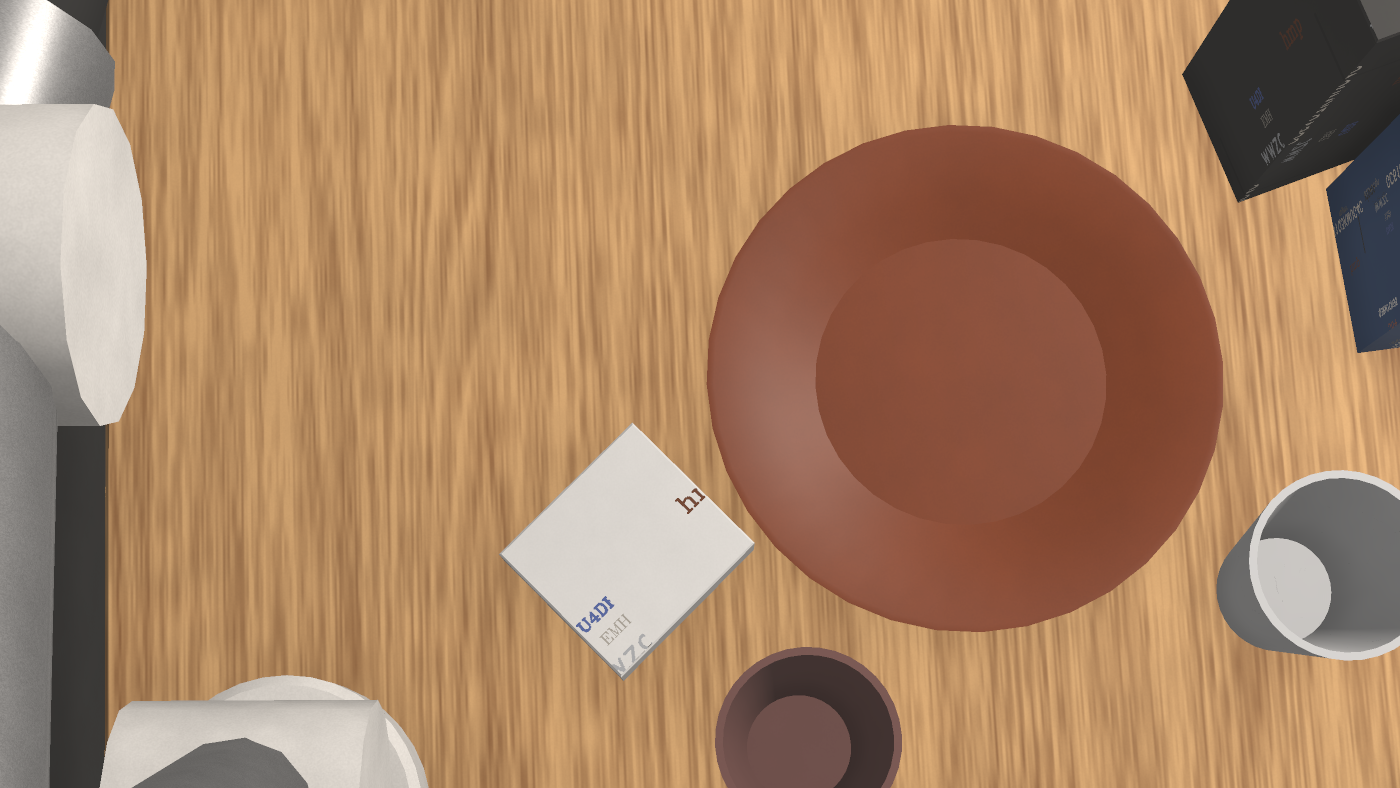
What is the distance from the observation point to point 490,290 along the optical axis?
38.39 inches

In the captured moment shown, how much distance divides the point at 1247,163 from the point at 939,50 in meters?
0.143

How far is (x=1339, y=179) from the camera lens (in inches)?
37.83

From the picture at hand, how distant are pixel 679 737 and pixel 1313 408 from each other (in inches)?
11.97

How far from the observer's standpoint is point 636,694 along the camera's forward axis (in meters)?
0.943

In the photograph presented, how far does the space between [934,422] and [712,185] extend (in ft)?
0.464

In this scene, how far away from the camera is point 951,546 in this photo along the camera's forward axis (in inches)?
37.26

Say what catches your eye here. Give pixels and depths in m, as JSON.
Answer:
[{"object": "cup", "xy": [808, 724], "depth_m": 0.937}, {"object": "box", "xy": [627, 551], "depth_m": 0.927}]

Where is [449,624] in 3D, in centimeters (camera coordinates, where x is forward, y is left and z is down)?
(94.9, 10.5, 9.7)

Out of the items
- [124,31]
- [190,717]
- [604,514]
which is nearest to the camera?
[190,717]

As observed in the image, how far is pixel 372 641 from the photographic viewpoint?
948 millimetres

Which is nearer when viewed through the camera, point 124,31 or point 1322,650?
point 1322,650

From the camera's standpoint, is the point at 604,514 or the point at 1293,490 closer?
the point at 1293,490

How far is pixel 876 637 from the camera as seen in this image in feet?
3.108

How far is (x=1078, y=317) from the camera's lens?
968 mm

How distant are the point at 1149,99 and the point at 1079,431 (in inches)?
6.01

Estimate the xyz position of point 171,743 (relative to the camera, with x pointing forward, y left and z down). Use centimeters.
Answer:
(81.3, 19.0, 12.6)

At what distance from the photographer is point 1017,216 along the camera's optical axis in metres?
0.971
